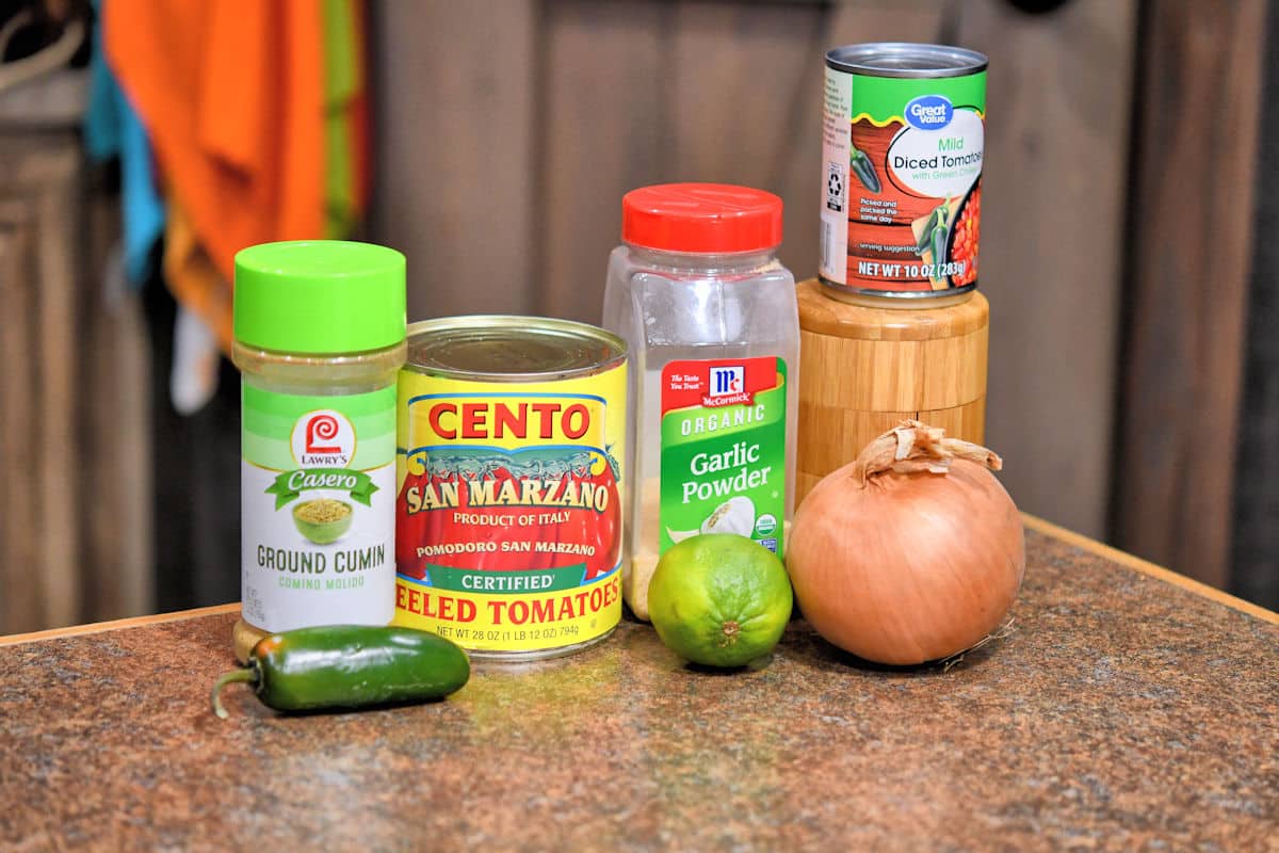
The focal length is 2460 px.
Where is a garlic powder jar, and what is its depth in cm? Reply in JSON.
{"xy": [703, 369], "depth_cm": 111.4}
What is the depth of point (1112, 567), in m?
1.249
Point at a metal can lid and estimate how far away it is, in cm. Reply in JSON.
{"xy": [512, 348], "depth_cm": 112.7}
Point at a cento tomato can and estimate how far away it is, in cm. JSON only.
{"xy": [511, 485], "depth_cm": 107.3}
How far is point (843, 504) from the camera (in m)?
1.091
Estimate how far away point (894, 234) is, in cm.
114.0
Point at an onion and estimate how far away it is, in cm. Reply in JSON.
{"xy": [907, 549], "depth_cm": 106.7}
